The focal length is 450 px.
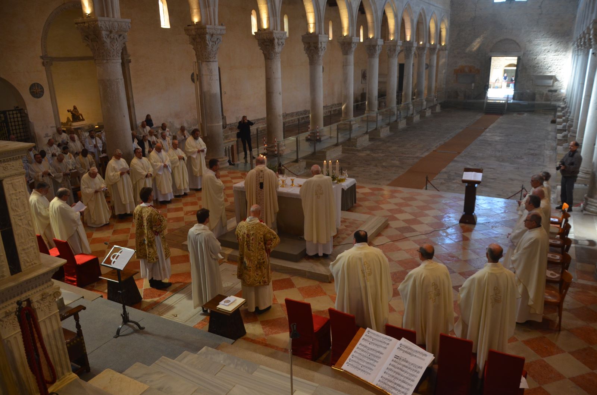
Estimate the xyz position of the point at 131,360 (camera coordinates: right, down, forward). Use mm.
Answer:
(-2000, 1953, 5402)

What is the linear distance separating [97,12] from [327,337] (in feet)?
30.4

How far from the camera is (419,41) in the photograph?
33438 millimetres

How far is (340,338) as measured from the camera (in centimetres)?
522

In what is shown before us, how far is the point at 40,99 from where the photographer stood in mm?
14836

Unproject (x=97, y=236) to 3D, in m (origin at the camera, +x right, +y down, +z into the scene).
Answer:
(-4.37, 0.85, 9.81)

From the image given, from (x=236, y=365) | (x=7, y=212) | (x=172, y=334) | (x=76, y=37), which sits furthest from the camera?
(x=76, y=37)

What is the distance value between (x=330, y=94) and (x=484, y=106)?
39.5 feet

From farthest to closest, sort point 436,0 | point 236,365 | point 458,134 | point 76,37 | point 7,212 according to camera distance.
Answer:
point 436,0 > point 458,134 > point 76,37 > point 236,365 > point 7,212

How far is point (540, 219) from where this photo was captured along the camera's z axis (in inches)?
243

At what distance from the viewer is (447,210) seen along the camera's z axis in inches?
438

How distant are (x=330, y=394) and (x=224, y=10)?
66.5 ft

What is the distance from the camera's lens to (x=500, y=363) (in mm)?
4324

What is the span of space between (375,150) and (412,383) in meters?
17.0

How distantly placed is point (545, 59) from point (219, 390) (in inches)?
1491

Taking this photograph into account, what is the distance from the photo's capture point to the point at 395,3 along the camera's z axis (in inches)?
988

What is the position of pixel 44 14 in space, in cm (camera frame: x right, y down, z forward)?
(-816, -589, 1452)

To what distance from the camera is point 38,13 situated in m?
14.4

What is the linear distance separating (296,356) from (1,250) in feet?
11.2

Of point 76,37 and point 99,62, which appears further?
point 76,37

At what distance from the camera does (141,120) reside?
710 inches

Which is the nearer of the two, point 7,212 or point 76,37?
point 7,212

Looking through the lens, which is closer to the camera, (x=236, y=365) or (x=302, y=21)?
(x=236, y=365)
